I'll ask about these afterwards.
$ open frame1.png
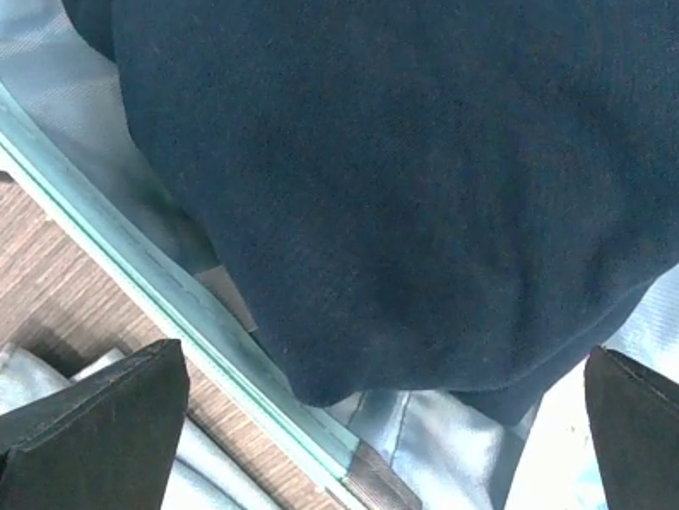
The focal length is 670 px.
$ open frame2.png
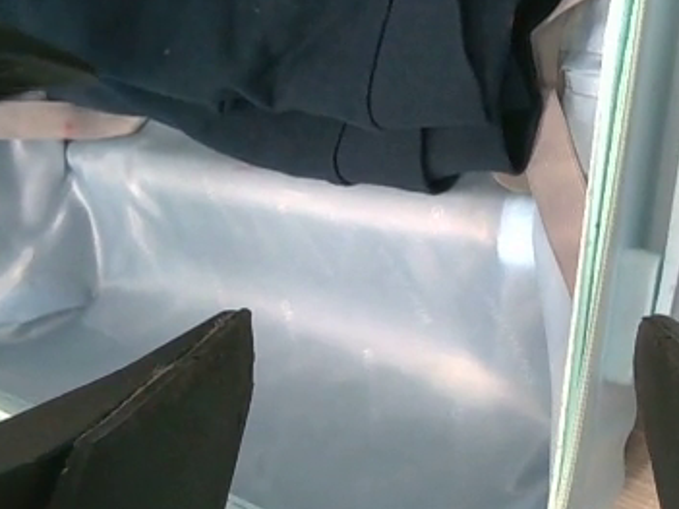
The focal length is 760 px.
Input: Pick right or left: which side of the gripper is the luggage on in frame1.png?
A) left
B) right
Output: B)
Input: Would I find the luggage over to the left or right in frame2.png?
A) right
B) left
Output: A)
